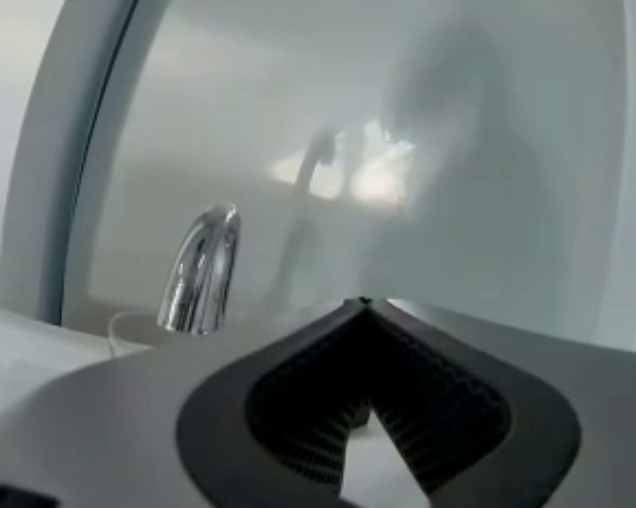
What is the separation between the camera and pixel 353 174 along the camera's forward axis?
594mm

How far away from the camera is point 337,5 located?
0.496m

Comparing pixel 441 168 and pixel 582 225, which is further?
pixel 582 225

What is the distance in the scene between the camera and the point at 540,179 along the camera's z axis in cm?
75.1

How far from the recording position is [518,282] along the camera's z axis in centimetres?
80.3

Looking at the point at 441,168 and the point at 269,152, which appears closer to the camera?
the point at 269,152

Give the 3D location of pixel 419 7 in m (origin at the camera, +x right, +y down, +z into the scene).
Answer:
(0.208, -0.509, 0.536)

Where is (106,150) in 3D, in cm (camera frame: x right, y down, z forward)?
(-34.2, -14.3, 47.4)

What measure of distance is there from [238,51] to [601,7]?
1.330m

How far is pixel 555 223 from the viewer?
810 mm

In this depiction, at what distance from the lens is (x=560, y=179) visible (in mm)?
779

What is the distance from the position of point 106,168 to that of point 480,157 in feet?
2.430

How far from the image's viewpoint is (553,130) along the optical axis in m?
0.733

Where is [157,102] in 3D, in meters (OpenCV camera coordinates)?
(-0.267, -0.227, 0.473)

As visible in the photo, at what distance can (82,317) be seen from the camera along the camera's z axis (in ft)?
1.752

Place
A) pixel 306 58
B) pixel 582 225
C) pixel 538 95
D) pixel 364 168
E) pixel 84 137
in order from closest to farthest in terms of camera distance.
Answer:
pixel 84 137
pixel 306 58
pixel 364 168
pixel 538 95
pixel 582 225

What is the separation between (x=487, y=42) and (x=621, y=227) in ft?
3.052

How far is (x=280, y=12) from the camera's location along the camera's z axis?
0.477 m

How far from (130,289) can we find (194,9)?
0.480m

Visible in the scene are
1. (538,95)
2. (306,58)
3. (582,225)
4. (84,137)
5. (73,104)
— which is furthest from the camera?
(582,225)

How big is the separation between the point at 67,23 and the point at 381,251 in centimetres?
62.9

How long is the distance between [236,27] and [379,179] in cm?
38.3

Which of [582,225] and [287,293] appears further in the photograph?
[582,225]
